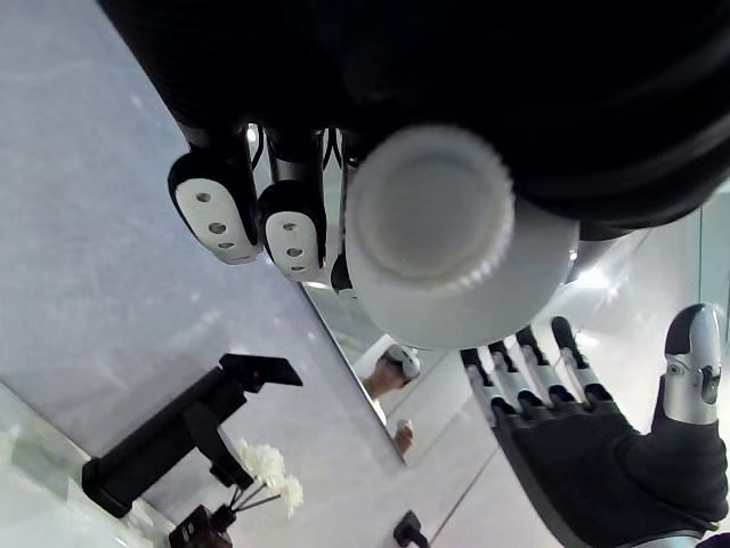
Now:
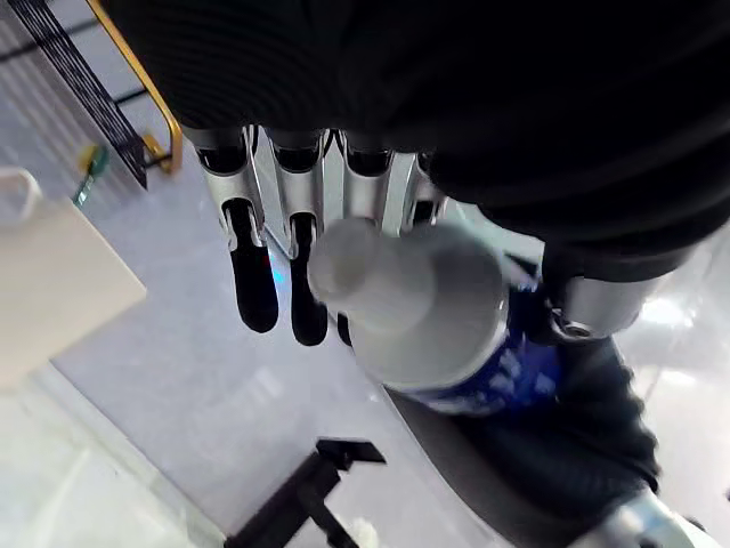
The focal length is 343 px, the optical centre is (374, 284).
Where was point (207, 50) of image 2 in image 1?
on the gripper
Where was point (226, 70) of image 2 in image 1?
on the gripper
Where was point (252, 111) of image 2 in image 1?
on the gripper
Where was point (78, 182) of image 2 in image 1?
out of view
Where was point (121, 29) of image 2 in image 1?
on the gripper
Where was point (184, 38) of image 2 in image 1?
on the gripper
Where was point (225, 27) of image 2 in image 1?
on the gripper
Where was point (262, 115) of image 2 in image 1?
on the gripper
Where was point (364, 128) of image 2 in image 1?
on the gripper
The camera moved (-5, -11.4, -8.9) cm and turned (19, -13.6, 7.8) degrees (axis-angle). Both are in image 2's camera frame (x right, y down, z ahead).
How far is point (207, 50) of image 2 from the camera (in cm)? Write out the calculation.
Same point in image 1: it moves with the camera, so can't triangulate
Depth: about 6.1 cm
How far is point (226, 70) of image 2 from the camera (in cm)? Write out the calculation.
Same point in image 1: it moves with the camera, so can't triangulate
Depth: about 6.5 cm
